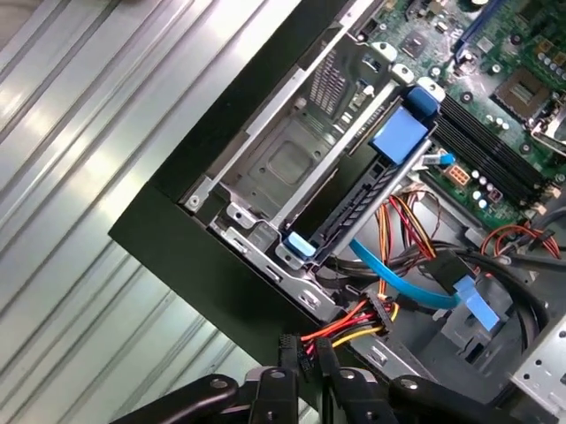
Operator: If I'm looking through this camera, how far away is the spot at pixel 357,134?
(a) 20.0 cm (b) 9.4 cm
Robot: (a)
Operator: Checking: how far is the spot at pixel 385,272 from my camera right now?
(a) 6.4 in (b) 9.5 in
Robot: (b)
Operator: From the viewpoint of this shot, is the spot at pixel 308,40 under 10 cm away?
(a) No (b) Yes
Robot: (a)
